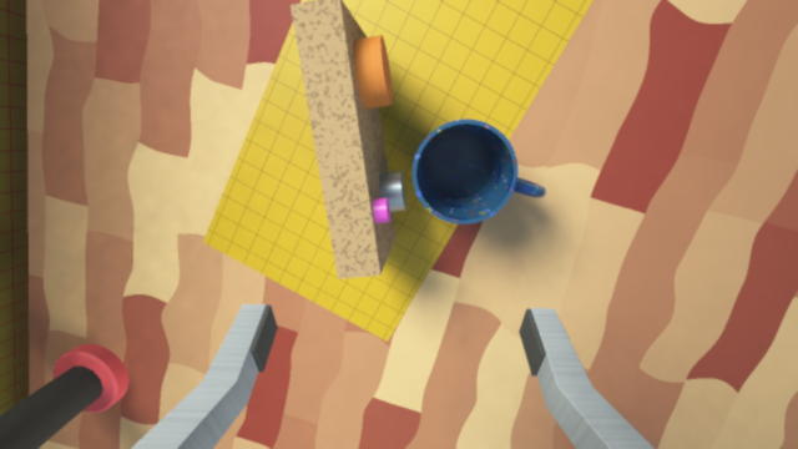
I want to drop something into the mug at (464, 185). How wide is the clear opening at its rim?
0.074 meters
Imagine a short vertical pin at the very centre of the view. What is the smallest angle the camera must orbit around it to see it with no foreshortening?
76°
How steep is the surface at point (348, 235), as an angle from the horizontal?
0°
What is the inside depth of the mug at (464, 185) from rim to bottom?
0.102 meters
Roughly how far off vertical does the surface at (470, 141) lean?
90°
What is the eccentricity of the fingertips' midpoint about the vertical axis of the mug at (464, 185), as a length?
0.052 meters
